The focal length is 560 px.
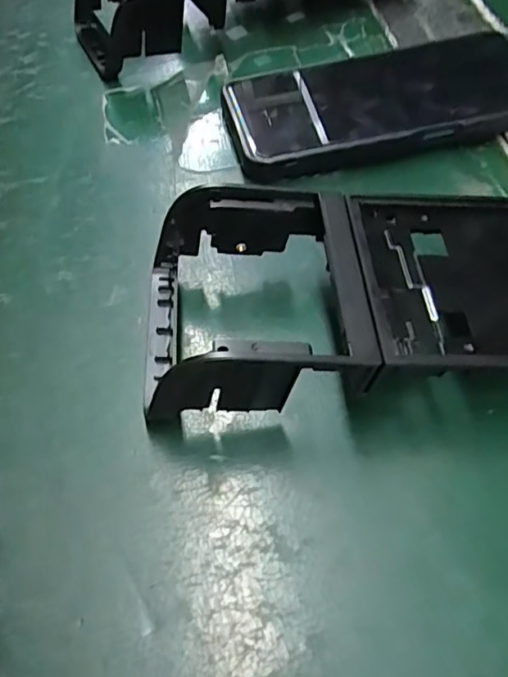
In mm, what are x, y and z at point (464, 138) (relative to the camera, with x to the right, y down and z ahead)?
(106, -101, 287)

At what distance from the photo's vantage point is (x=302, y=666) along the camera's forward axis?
160 mm

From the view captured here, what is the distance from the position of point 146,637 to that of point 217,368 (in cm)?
8.0

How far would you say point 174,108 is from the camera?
0.320 metres

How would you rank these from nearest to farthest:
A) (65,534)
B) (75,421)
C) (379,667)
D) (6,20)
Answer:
1. (379,667)
2. (65,534)
3. (75,421)
4. (6,20)

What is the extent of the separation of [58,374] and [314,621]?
0.406 feet

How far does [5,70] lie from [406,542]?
0.366m

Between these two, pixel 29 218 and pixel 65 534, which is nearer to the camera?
pixel 65 534

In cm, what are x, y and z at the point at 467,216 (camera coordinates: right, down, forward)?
(8.1, -4.7, 22.0)

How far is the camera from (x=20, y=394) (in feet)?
0.689

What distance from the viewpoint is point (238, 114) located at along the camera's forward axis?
29.3 cm

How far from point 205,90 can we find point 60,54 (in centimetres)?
12.1

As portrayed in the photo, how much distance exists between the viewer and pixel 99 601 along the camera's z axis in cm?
16.9

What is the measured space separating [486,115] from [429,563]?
8.51 inches

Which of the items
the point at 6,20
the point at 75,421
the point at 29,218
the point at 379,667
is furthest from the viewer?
the point at 6,20

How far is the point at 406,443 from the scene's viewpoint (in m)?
0.200

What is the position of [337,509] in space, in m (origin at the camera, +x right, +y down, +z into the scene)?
(0.027, 0.055, 0.185)

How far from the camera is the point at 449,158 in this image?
289 mm

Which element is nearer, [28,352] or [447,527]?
[447,527]

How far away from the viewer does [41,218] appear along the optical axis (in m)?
0.268

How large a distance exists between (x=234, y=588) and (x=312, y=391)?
73 mm

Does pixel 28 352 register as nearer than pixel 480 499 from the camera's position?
No

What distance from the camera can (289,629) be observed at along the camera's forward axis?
166 millimetres
